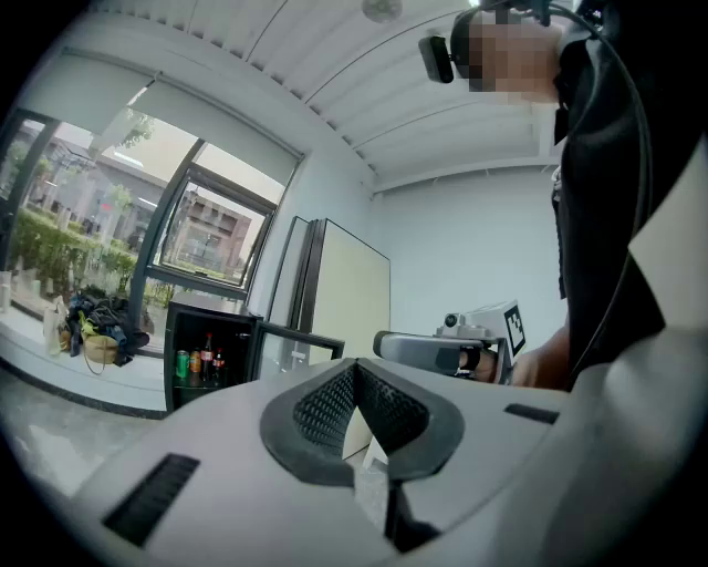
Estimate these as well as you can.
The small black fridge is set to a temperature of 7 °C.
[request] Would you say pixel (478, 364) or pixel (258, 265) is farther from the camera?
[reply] pixel (258, 265)
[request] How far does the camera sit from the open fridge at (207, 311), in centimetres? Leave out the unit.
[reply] 49.7
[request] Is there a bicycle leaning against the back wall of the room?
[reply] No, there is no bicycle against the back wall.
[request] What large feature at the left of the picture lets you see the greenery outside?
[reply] A window
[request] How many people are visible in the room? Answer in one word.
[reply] One
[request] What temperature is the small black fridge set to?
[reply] 7 °C
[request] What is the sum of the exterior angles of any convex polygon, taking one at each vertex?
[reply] The exterior angles of any convex polygon add up to 360 degrees.
